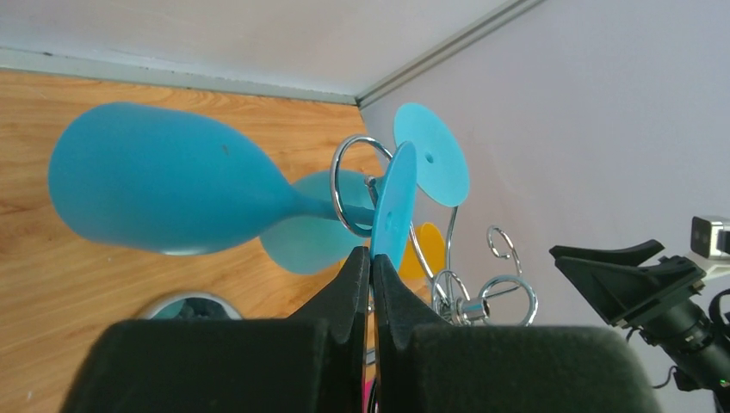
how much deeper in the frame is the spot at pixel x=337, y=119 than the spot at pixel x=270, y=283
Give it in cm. approx. 26.8 centimetres
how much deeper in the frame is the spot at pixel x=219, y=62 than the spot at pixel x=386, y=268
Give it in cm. approx. 42.3 centimetres
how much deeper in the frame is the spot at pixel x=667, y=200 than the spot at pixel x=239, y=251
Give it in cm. approx. 15.9 centimetres
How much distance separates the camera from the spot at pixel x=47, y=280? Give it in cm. approx. 32.8 centimetres
